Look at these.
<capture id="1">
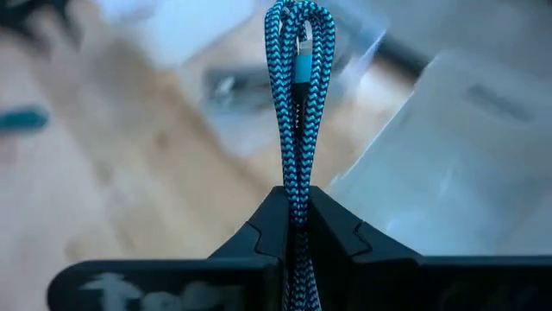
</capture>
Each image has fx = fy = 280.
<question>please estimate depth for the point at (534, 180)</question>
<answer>Approximately 23.9 centimetres.</answer>
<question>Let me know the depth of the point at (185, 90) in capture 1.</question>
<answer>Approximately 34.7 centimetres.</answer>
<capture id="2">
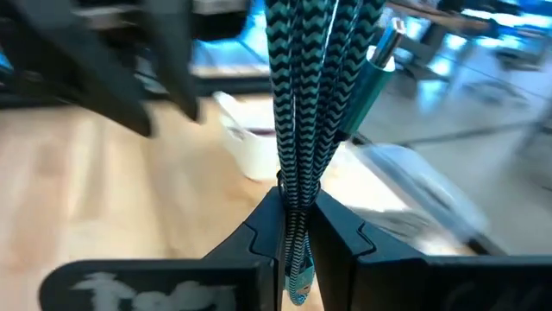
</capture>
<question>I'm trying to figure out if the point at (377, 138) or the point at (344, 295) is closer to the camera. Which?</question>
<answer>The point at (344, 295).</answer>
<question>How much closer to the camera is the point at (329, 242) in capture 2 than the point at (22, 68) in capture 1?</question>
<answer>30.0 centimetres.</answer>
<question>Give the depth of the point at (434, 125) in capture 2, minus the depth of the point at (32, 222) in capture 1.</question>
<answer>229.4 centimetres.</answer>
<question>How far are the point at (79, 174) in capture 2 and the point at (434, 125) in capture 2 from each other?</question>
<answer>Approximately 280.0 centimetres.</answer>
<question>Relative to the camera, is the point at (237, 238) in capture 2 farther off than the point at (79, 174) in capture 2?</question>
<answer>No.</answer>
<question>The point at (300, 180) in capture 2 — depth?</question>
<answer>Approximately 8.6 centimetres.</answer>
